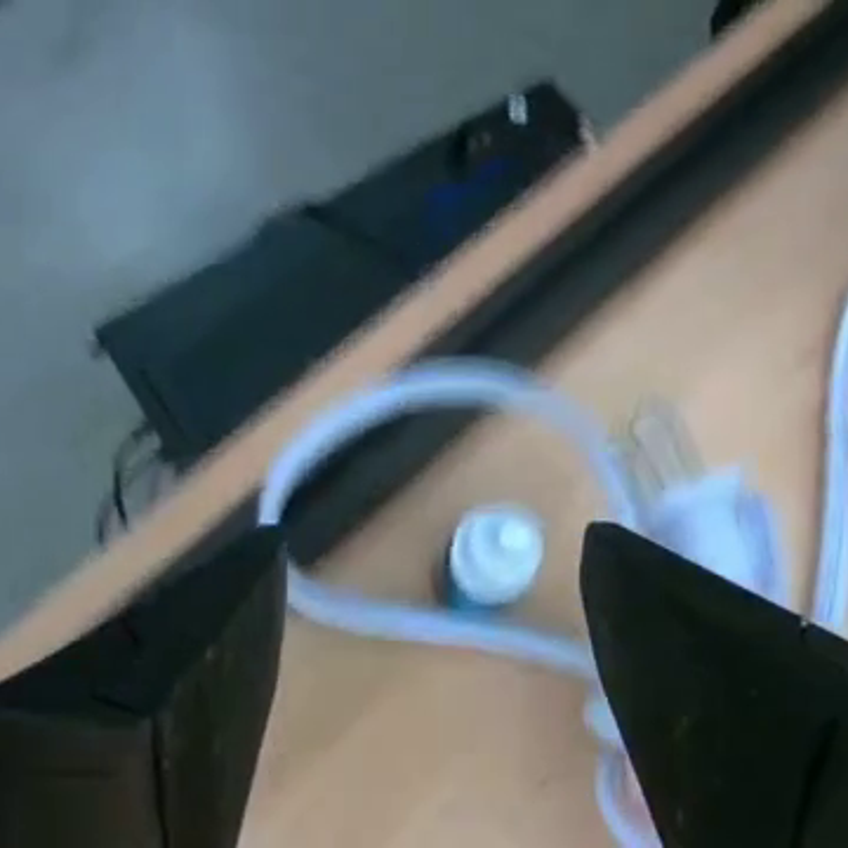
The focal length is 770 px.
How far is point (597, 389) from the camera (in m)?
0.197
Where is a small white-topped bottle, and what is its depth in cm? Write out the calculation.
Pixel: (491, 559)
Edge pixels: (448, 557), (542, 557)
Span in pixels = 542 - 448 = 94 px
Physical span ~ 1.9 cm
Distance = focal length * physical span / span in pixels = 770 * 1.9 / 94 = 15.6 cm
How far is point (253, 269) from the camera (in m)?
0.599
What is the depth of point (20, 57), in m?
1.346
